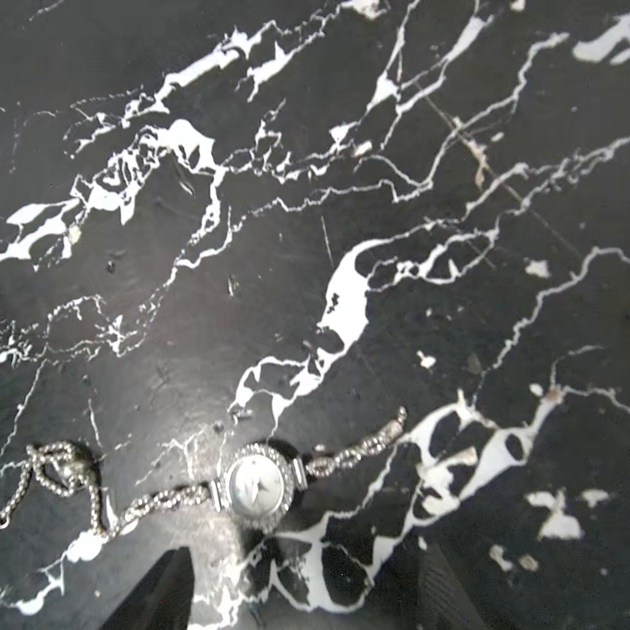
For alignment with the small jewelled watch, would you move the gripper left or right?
left
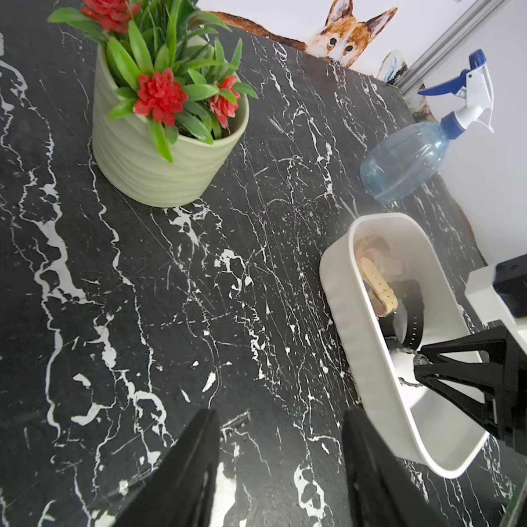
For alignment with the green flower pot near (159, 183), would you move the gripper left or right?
left
